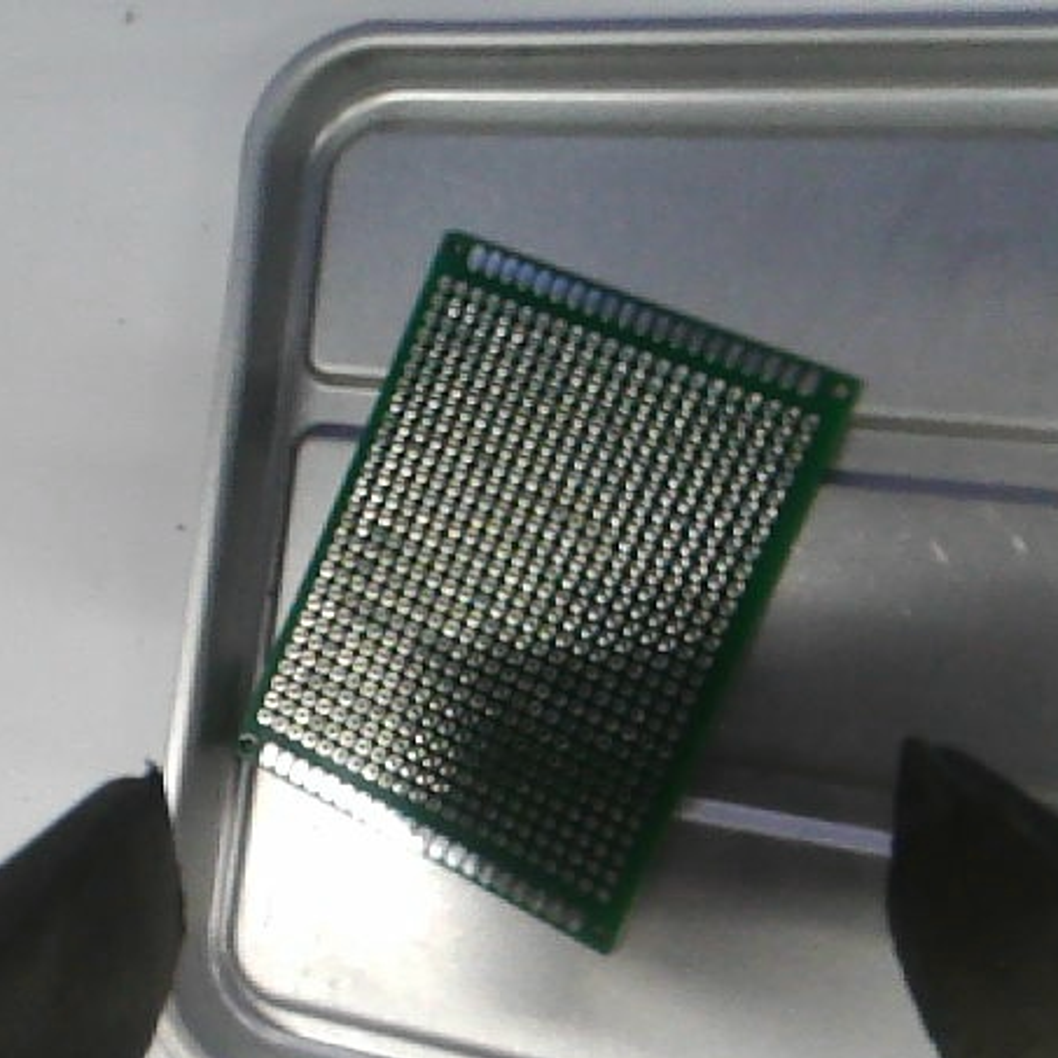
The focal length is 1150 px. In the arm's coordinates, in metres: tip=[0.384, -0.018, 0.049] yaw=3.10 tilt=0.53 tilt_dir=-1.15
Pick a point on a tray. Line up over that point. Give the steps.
Tray: pixel (1003, 223)
Going straight down, the gripper lands at: (611, 802)
Offset right in the picture: about 0.052 m
Offset up in the picture: about 0.072 m
Picture right, in the arm's axes = (cos(yaw), sin(yaw)) = (cos(3.10), sin(3.10)) = (-0.999, 0.042)
Picture up, in the arm's axes = (-sin(yaw), cos(yaw)) = (-0.042, -0.999)
Move = offset right * picture right + offset up * picture up = 0.052 * (-0.999, 0.042) + 0.072 * (-0.042, -0.999) = (-0.055, -0.070) m
New position = tip + move = (0.384, -0.018) + (-0.055, -0.070) = (0.329, -0.088) m
Distance to move = sqrt((-0.055)^2 + (-0.070)^2) = 0.089 m
Already lined up (within 0.02 m)? 0.089 >= 0.02, so no
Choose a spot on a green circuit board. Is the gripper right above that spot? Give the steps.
Green circuit board: pixel (582, 477)
Going straight down, the gripper lands at: (611, 802)
Offset right in the picture: about -0.003 m
Offset up in the picture: about 0.044 m
Picture right, in the arm's axes = (cos(yaw), sin(yaw)) = (cos(3.10), sin(3.10)) = (-0.999, 0.042)
Picture up, in the arm's axes = (-sin(yaw), cos(yaw)) = (-0.042, -0.999)
Move = offset right * picture right + offset up * picture up = -0.003 * (-0.999, 0.042) + 0.044 * (-0.042, -0.999) = (0.001, -0.044) m
New position = tip + move = (0.384, -0.018) + (0.001, -0.044) = (0.385, -0.062) m
Distance to move = sqrt(0.001^2 + (-0.044)^2) = 0.044 m
Lined up (within 0.02 m)? 0.044 >= 0.02, so no
